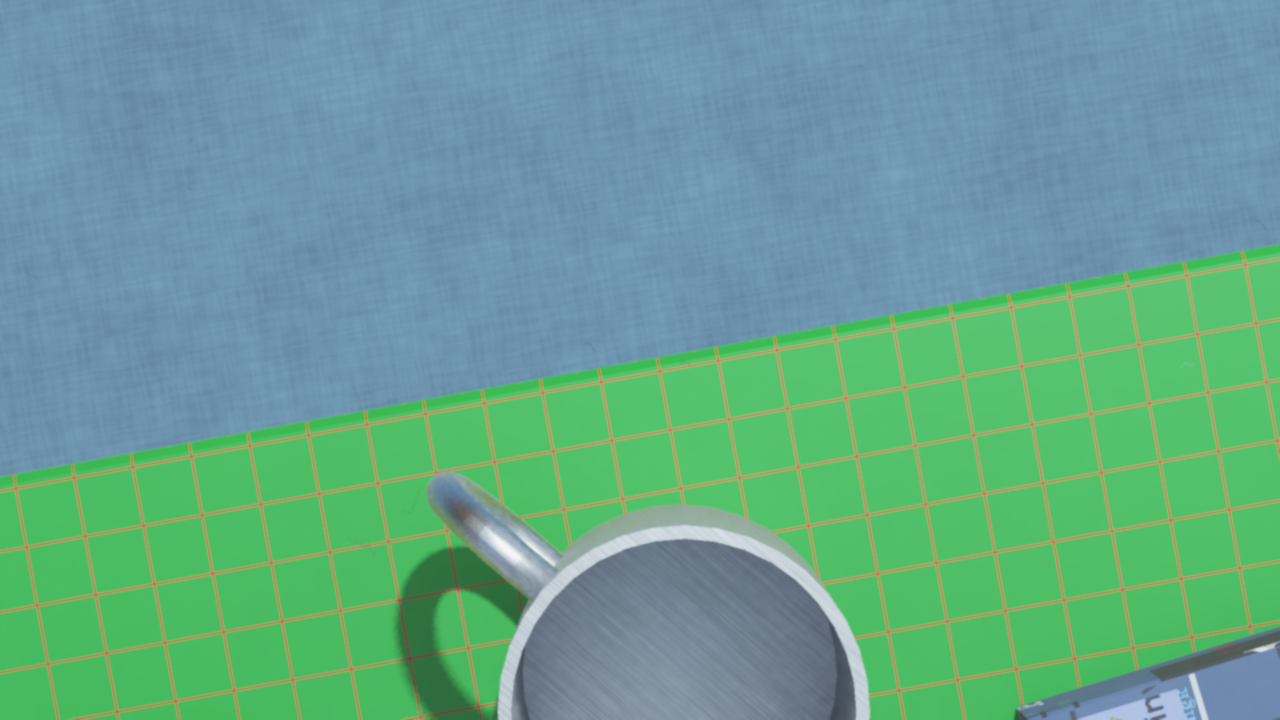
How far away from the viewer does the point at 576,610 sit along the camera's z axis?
120.0 centimetres

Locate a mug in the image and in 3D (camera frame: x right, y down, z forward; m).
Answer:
(661, 617), at (0.005, 0.065, 1.200)

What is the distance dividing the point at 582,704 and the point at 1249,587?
172 millimetres

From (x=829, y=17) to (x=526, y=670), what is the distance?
95.6 centimetres

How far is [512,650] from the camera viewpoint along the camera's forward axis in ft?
3.576

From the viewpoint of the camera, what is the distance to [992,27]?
2.121 m

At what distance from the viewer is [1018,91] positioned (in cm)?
212.1

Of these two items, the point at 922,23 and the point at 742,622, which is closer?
the point at 742,622

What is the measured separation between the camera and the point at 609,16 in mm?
2120

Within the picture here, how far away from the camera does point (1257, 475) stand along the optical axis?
120.3 cm

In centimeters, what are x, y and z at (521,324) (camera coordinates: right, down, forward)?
(-5.3, -1.6, 212.2)

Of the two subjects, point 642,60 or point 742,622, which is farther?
point 642,60

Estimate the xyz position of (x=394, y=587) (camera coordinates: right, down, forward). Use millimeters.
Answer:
(-62, 58, 1204)

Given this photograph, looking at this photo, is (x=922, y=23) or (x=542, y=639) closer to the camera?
(x=542, y=639)

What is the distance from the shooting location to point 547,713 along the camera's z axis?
47.24 inches

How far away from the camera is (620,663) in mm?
1200

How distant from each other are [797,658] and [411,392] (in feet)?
3.070

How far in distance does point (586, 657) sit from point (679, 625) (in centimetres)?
2.5
